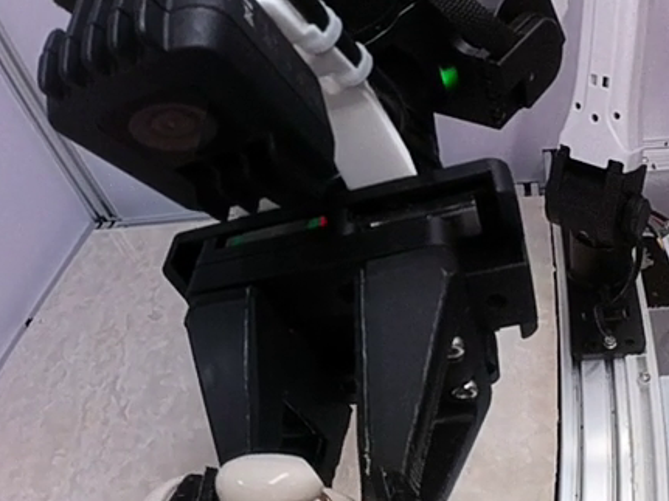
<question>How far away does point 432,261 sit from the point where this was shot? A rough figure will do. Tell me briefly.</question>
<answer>The range from the camera to point 432,261 is 12 cm.</answer>
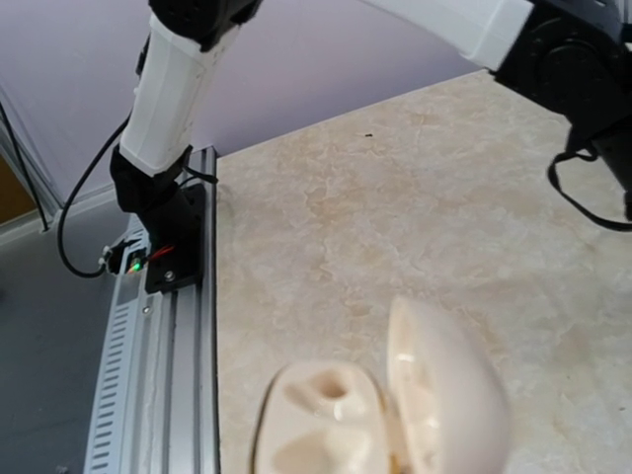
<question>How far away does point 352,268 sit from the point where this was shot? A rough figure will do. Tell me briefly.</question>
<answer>The range from the camera to point 352,268 is 50 cm.</answer>
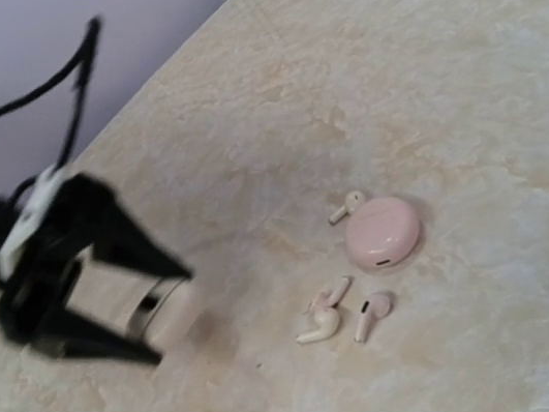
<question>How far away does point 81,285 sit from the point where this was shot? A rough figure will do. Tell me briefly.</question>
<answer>The range from the camera to point 81,285 is 53 cm.</answer>
